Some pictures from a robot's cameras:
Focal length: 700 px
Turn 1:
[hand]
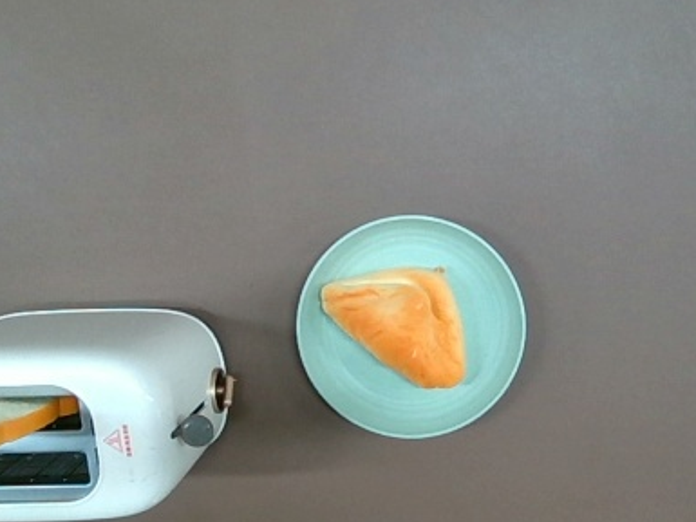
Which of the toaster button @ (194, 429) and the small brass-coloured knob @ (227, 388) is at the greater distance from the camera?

Of the toaster button @ (194, 429) and the small brass-coloured knob @ (227, 388), the one sitting further away is the small brass-coloured knob.

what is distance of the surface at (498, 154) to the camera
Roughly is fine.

In this image, the depth of the surface at (498, 154) is roughly 60 centimetres.

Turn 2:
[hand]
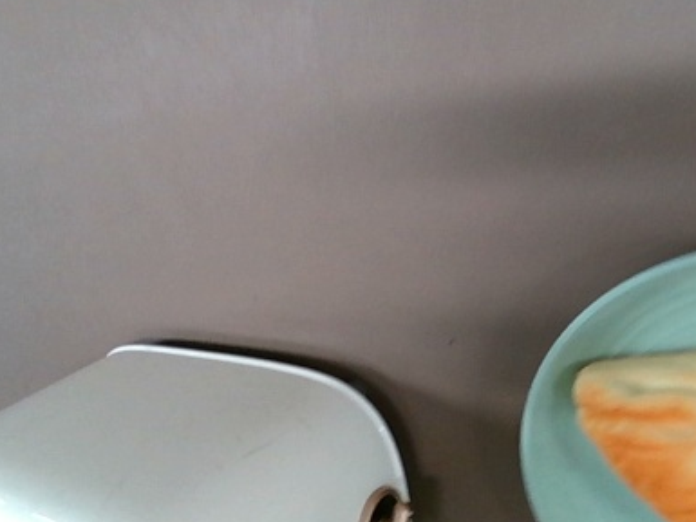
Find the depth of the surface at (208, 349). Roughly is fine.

The surface at (208, 349) sits 43 centimetres from the camera.

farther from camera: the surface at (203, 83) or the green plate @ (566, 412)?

Seen from the camera, of the surface at (203, 83) and the green plate @ (566, 412) the further one is the surface at (203, 83).

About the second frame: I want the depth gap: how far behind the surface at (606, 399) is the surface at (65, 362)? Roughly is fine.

Depth-wise, the surface at (65, 362) exceeds the surface at (606, 399) by 27 centimetres.

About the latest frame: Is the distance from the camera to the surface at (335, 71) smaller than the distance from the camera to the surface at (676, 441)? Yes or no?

no

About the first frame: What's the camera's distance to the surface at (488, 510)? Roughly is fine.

Judging by eye, the surface at (488, 510) is 64 centimetres from the camera.

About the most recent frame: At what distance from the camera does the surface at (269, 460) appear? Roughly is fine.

The surface at (269, 460) is at a depth of 30 centimetres.

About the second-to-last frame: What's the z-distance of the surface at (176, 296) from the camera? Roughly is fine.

The depth of the surface at (176, 296) is 64 centimetres.

